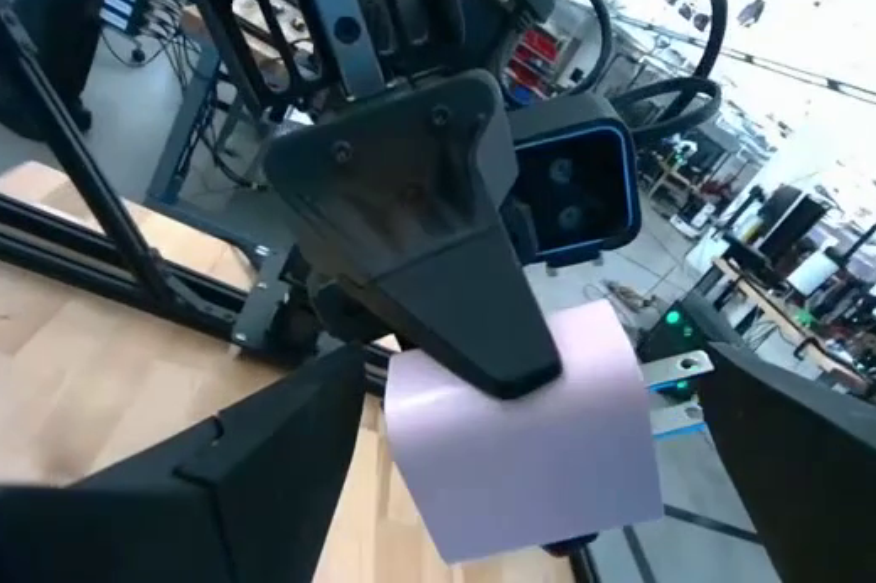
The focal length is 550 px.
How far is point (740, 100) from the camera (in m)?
5.18
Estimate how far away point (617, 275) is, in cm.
487.4
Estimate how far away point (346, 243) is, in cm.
11.1
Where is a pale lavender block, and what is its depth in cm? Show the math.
Position in the image: (528, 470)
Edges: (397, 462), (647, 405)
Span in the image = √((647 - 397)² + (462 - 405)²) = 256 px
Physical span ≈ 4.1 cm
Distance from the camera = focal length × physical span / span in the image = 550 × 4.1 / 256 = 8.8 cm
